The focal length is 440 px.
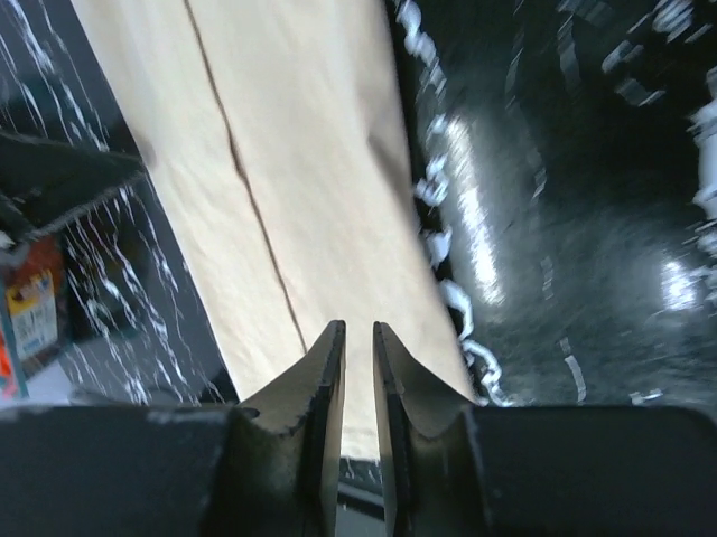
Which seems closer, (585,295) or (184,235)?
(585,295)

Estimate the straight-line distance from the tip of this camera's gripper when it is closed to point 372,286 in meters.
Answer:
0.11

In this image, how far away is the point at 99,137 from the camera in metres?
0.35

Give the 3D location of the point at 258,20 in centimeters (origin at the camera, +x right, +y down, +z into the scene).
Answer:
(-5.3, -12.7, 21.9)

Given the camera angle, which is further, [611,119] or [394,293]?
[394,293]

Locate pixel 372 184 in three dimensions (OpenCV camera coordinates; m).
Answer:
(0.005, -0.046, 0.226)

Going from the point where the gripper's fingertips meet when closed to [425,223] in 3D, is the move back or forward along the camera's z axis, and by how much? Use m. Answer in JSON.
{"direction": "forward", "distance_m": 0.073}

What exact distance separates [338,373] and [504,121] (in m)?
0.13

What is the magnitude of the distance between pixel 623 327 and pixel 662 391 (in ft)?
0.11

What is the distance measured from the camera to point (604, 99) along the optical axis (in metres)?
0.16

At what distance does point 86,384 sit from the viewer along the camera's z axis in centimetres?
66.9

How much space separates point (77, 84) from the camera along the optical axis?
0.34 m

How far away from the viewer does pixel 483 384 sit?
9.67 inches

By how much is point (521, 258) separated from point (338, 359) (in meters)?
0.12

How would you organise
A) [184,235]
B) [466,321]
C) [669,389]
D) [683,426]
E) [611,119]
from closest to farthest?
[683,426] → [611,119] → [669,389] → [466,321] → [184,235]

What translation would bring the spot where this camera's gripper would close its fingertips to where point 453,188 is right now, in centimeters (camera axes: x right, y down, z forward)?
(4.4, -5.9, 5.7)

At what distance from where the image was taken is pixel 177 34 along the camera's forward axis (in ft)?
0.83

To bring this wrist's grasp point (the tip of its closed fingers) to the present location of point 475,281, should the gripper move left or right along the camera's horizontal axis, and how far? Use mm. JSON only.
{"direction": "right", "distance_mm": 58}

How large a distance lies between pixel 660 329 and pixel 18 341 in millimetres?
603

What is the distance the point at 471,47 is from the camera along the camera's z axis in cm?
17.6

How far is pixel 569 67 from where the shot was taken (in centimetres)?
16.1

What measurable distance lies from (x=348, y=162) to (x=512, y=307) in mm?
110

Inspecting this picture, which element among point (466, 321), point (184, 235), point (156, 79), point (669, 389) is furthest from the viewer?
point (184, 235)

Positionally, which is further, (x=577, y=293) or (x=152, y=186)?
(x=152, y=186)

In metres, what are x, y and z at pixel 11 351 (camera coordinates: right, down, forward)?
(-0.395, 0.088, 0.487)

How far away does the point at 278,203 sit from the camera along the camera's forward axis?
267 millimetres

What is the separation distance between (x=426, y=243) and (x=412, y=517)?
0.565ft
